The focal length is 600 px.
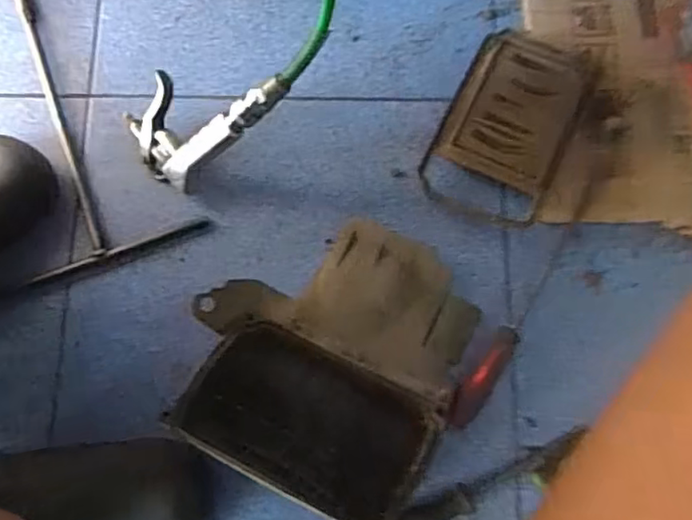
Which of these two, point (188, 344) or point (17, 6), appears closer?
point (188, 344)

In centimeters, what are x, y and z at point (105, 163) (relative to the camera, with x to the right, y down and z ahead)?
(-22.7, -9.1, 56.5)

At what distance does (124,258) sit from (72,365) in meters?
0.103

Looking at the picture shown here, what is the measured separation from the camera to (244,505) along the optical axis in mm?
497

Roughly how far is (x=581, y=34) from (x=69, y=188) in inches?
20.43

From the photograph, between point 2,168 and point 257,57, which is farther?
point 257,57

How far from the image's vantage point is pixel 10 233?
0.535 m

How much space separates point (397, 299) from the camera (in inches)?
20.72

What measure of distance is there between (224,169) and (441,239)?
8.46 inches

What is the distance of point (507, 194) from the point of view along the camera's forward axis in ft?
1.744

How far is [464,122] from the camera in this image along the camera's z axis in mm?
545

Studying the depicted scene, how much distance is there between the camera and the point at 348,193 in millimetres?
564

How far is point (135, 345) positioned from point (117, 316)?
3.1 cm

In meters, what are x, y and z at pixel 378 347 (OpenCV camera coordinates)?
(0.027, 0.074, 0.509)

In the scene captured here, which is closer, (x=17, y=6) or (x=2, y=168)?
(x=2, y=168)

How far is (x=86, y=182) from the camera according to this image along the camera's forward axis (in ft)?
1.851

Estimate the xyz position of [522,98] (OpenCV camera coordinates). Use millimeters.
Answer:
(161, -147, 545)

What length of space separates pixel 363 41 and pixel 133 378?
0.388 meters

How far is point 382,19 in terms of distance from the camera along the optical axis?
60.4 centimetres

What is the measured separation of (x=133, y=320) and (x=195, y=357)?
66mm

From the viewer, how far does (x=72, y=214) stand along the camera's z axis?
22.05 inches
